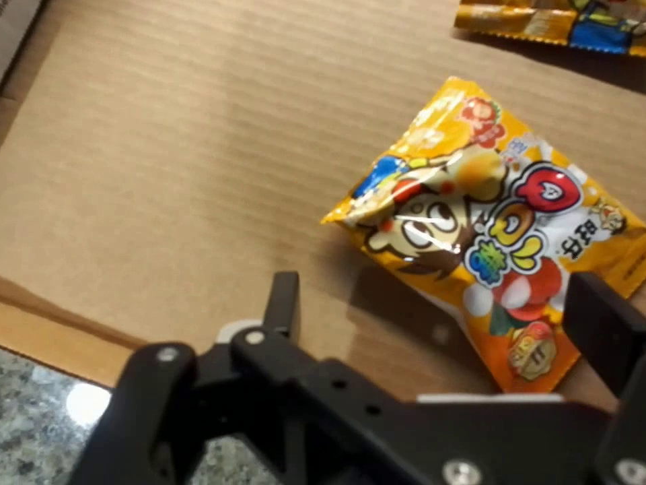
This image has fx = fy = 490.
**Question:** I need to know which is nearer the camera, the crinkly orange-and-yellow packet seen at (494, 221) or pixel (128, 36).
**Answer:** The crinkly orange-and-yellow packet seen at (494, 221)

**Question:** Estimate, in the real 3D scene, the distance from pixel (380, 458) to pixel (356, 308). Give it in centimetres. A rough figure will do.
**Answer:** 13 centimetres

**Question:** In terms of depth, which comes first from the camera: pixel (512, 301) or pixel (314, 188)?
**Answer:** Pixel (512, 301)

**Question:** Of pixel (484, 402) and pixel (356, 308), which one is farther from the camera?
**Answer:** Pixel (356, 308)

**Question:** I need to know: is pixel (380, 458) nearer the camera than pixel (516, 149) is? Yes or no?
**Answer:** Yes

